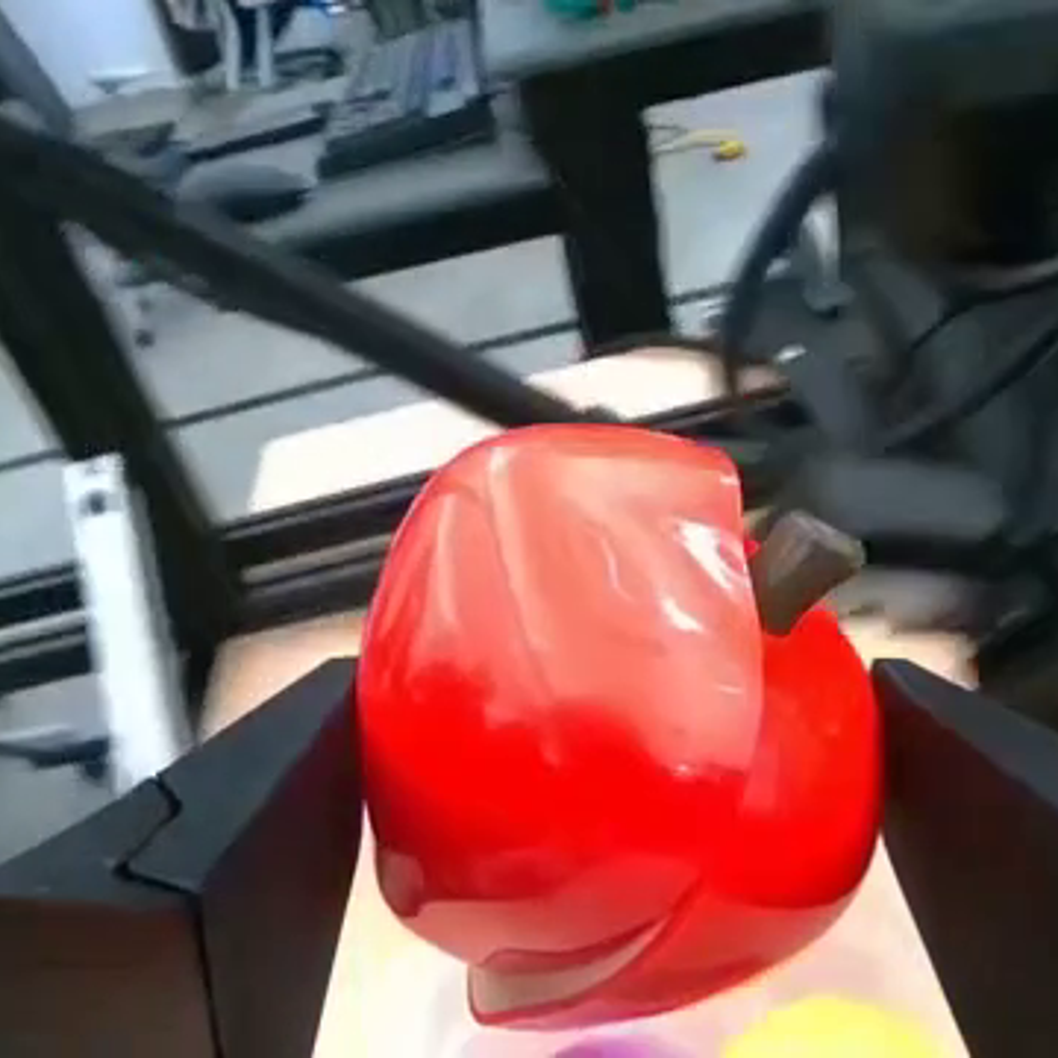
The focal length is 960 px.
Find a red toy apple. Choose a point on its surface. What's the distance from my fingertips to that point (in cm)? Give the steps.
Where the fingertips would meet: pixel (641, 699), depth ≈ 10.9 cm
Red toy apple: pixel (624, 747), depth ≈ 8.4 cm
Forward = object depth - fingertip depth = 8.4 - 10.9 = -2.5 cm
Right of the fingertips ≈ -0.4 cm
Down from the fingertips ≈ 0.0 cm
Total distance = √(forward² + right² + down²) = √((-2.5)² + (-0.4)² + 0.0²) = 2.5 cm
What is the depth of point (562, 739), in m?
0.084
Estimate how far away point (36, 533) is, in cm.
227.3
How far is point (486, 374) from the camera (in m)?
0.405
